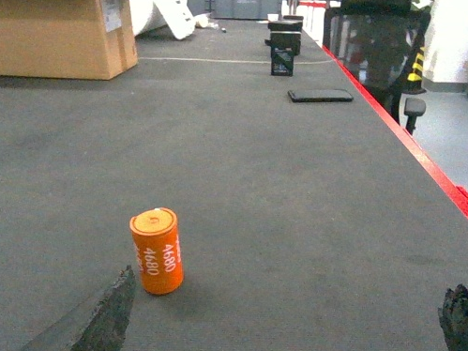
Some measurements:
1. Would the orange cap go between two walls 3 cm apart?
no
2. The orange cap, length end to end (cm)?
Looks like 8.9 cm.
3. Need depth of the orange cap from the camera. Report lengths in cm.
Close to 36.0 cm.
